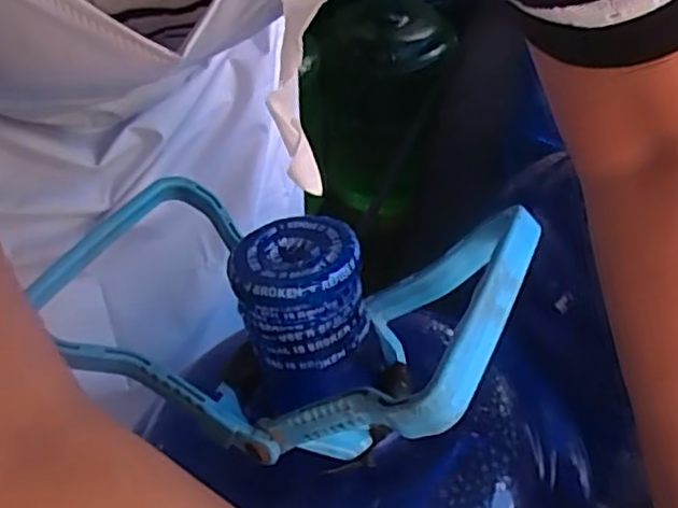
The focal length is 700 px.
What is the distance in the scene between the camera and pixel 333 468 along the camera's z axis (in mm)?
310

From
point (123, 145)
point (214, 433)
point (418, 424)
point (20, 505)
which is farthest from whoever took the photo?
point (123, 145)

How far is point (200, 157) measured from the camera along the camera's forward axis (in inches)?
20.30

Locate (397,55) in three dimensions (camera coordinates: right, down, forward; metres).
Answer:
(0.109, -0.367, 1.291)

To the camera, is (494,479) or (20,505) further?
(494,479)

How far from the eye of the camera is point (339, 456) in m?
0.31

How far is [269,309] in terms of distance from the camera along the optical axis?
0.927ft

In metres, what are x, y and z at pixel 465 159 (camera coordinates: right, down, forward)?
(0.238, -0.177, 1.315)

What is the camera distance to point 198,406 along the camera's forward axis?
0.994 feet

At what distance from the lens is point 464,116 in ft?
4.30

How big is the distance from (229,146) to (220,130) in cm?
1.4

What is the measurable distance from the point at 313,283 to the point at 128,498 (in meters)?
0.11

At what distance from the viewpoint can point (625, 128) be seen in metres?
0.29

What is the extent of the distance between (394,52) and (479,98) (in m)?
0.18

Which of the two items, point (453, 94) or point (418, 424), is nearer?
point (418, 424)

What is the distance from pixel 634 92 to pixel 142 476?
0.24 m

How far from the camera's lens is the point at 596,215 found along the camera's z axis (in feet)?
1.10

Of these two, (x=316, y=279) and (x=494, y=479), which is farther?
(x=494, y=479)

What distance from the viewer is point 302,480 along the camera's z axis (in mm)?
308

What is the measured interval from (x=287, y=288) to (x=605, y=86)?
154 millimetres

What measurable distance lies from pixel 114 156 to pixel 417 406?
341 mm

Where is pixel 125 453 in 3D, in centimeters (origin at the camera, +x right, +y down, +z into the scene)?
(-6.8, 6.3, 22.1)

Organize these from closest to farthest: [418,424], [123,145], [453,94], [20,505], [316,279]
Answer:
[20,505] < [418,424] < [316,279] < [123,145] < [453,94]
